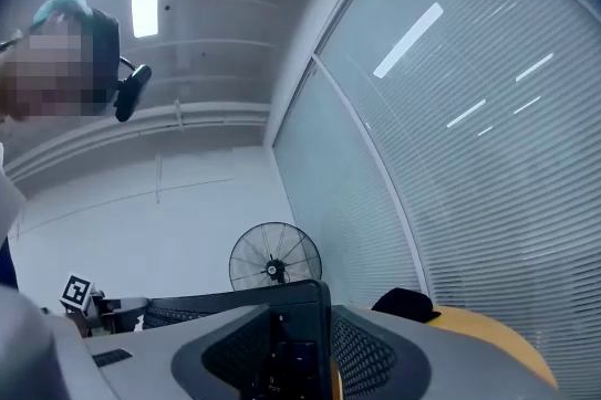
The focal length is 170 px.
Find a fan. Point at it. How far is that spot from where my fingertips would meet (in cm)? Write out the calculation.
Where the fingertips would meet: at (294, 299), depth ≈ 10.7 cm
Fan: at (275, 254), depth ≈ 134.5 cm
Ahead = object depth − fingertip depth = 134.5 − 10.7 = 123.8 cm
Right of the fingertips ≈ -23.6 cm
Down from the fingertips ≈ 22.1 cm
Total distance = √(ahead² + right² + down²) = √(123.8² + (-23.6)² + 22.1²) = 128.0 cm
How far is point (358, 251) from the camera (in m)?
0.977
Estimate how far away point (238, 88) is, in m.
1.782
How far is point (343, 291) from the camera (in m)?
1.166
